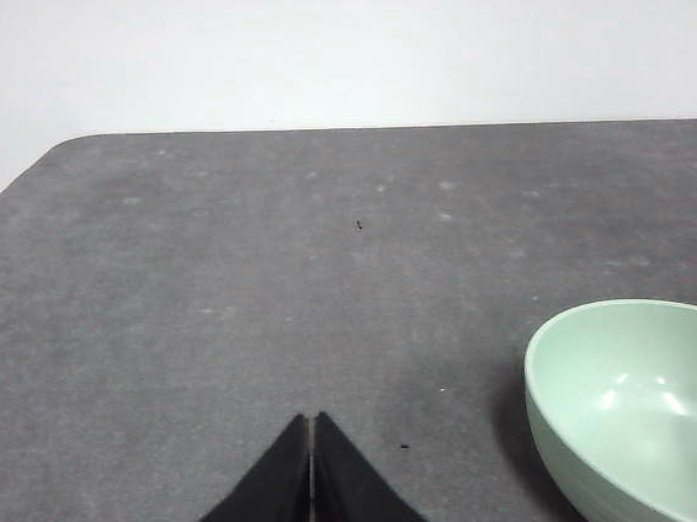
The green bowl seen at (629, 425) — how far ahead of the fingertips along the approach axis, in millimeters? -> 131 mm
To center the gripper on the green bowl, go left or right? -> right
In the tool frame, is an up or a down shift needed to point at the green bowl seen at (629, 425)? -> down
